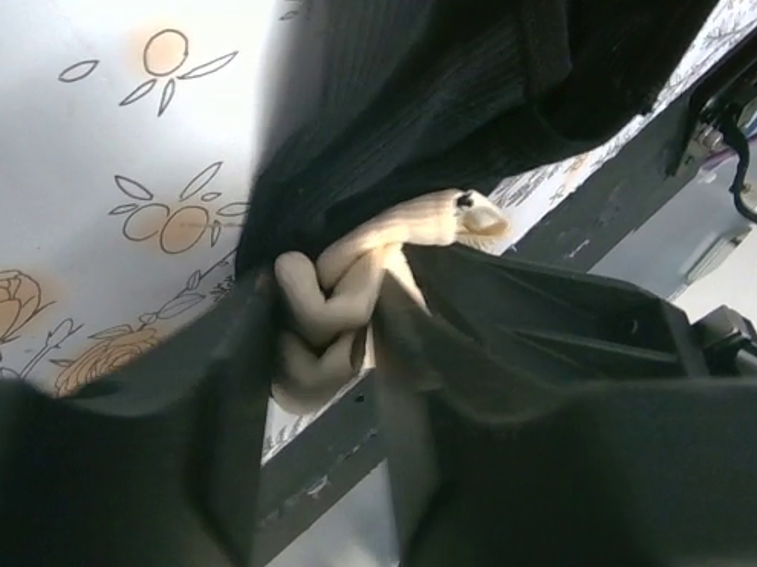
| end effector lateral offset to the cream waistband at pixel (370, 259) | 1.1 cm to the right |
